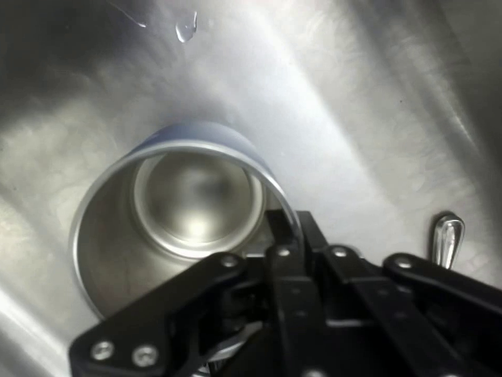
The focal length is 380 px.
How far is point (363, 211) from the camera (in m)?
0.29
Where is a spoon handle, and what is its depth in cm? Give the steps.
Position in the image: (447, 240)
Edge pixels: (433, 235), (461, 245)
Size in pixels = sqrt((461 - 433)**2 + (245 - 235)**2) = 30 px
True size ~ 2.3 cm
Depth = focal length * true size / size in pixels = 380 * 2.3 / 30 = 29.1 cm
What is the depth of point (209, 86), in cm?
26.5
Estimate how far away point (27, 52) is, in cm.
25.6
